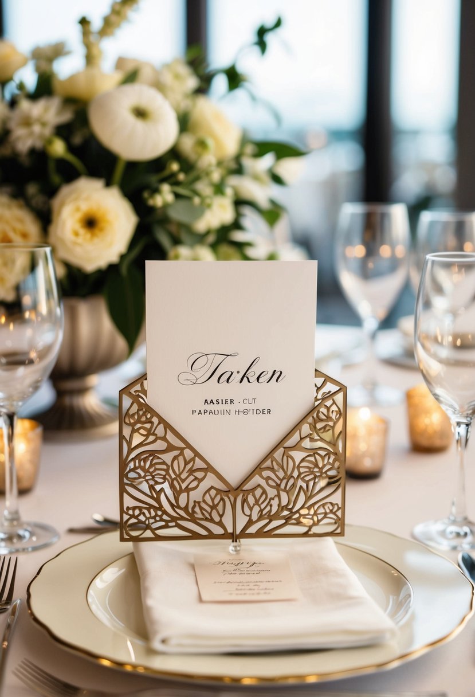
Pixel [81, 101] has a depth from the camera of 1.196m.
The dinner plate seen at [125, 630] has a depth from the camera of 0.736m.
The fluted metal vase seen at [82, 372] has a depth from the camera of 1.211m.
